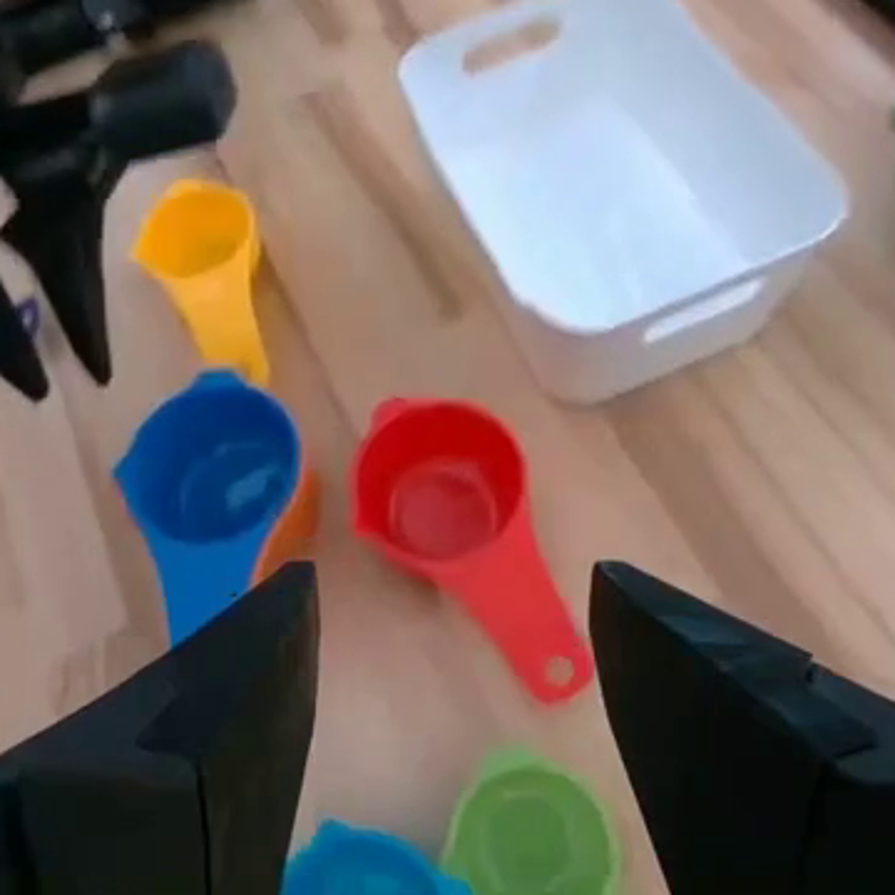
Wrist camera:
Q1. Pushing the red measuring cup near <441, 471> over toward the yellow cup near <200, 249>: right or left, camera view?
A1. left

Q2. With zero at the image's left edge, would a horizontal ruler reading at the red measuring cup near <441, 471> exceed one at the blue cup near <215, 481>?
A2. yes

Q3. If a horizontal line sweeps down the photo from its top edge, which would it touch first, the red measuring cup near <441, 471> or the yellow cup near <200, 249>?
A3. the yellow cup

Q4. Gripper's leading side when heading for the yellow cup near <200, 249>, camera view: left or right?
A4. left

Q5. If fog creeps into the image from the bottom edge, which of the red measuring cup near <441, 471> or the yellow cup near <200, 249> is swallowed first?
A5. the red measuring cup

